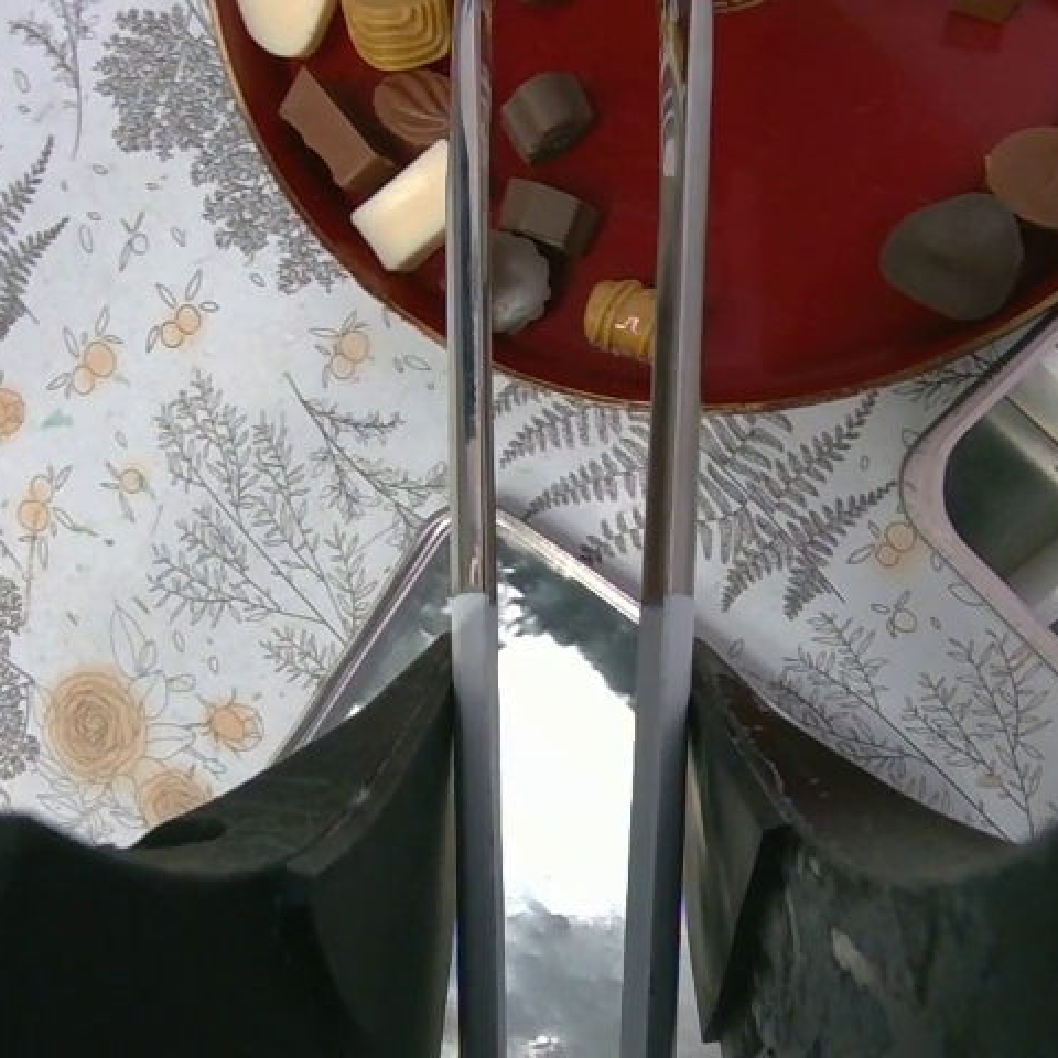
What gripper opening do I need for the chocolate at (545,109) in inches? 0.9 inches
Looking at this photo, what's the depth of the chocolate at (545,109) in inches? 10.2 inches
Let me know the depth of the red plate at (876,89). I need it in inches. 10.3 inches
